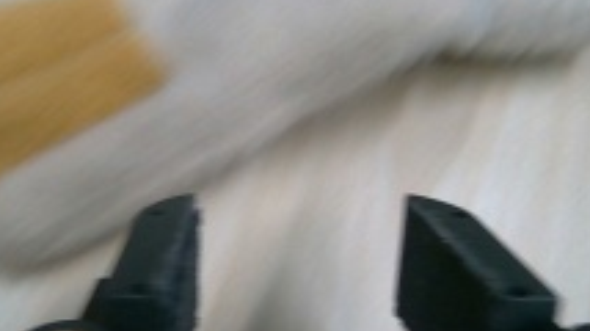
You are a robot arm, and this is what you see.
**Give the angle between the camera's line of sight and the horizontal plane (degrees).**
59 deg

